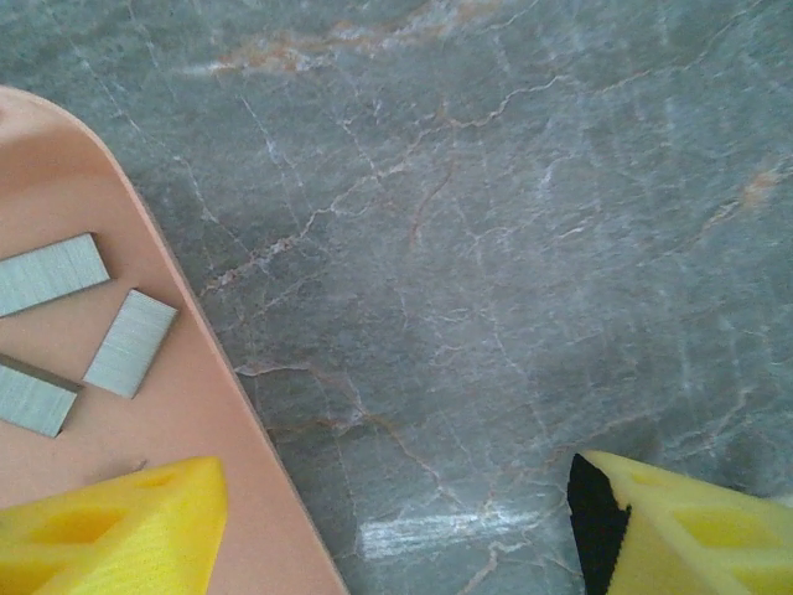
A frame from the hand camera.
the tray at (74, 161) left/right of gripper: left
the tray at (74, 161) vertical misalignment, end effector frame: up: 5.1cm
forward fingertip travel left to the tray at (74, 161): 5.0cm
